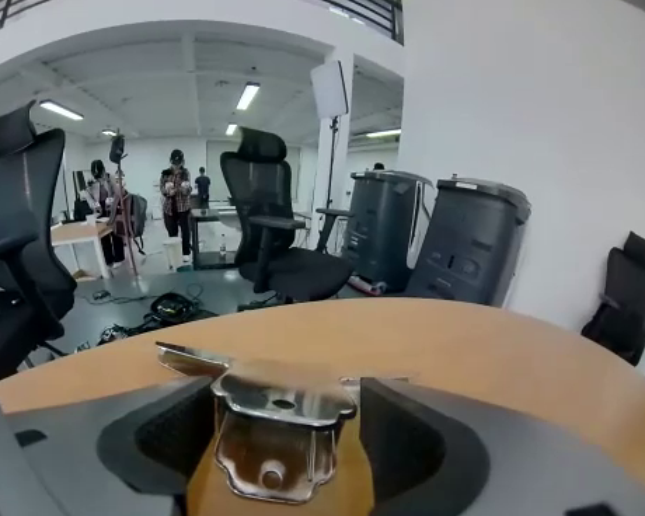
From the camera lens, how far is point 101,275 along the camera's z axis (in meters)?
1.49

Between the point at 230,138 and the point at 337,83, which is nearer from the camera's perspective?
the point at 337,83

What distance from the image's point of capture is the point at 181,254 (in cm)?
260.8

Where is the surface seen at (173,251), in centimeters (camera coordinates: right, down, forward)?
(-202.3, -11.3, 247.3)

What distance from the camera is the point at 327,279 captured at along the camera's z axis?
3.313ft

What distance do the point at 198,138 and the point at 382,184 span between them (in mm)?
5272

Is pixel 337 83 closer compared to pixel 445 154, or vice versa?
pixel 337 83

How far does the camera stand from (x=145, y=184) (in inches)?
167.01

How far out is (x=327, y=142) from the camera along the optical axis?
81.50 inches

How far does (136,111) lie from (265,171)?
433.1 centimetres

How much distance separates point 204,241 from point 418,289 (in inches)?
97.34

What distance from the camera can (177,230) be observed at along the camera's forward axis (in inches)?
107.61

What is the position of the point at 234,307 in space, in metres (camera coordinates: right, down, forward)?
(-0.632, 0.363, 1.434)

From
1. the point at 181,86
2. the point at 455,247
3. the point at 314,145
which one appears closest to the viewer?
the point at 455,247

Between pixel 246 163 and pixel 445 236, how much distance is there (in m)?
1.27

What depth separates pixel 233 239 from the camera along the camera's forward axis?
2335 millimetres

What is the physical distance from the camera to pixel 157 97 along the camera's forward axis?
2.52 m

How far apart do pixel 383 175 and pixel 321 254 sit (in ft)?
2.92

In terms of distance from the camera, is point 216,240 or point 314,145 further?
point 314,145

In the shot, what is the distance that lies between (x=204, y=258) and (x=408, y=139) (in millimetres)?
2688

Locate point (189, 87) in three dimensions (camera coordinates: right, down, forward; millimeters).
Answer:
(-1958, -2779, 2485)

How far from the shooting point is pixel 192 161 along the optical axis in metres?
4.72

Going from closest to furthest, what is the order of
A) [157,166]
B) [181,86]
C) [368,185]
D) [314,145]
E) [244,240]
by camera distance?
[244,240] → [368,185] → [181,86] → [157,166] → [314,145]
